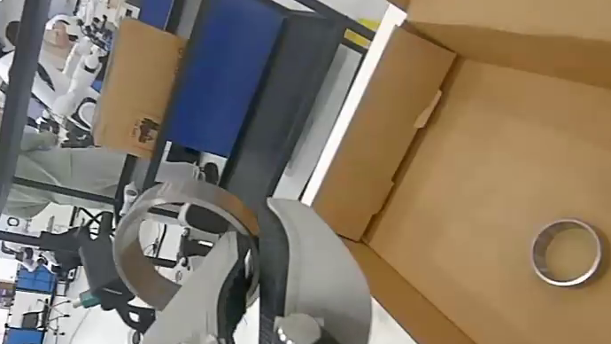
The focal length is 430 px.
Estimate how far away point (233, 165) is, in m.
1.55
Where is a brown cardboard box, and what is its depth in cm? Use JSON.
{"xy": [147, 55], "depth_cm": 101.7}
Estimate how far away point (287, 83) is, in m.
1.32
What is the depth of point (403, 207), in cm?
42.6
